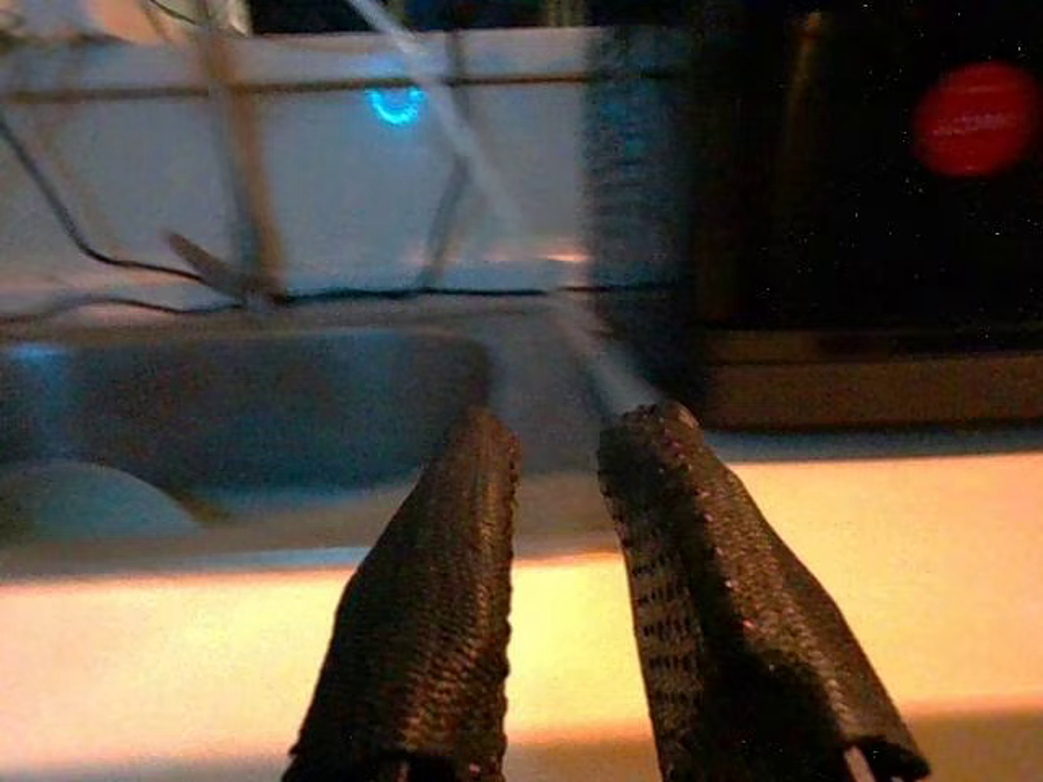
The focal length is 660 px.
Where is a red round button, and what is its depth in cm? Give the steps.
Location: (975, 119)
Edge pixels: (976, 64), (976, 176)
Apparent span = 176 - 64 = 112 px
True span: about 4.1 cm
Distance = focal length * true span / apparent span = 660 * 4.1 / 112 = 24.2 cm
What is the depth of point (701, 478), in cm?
7.7
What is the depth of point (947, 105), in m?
0.25
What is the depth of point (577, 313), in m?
0.56
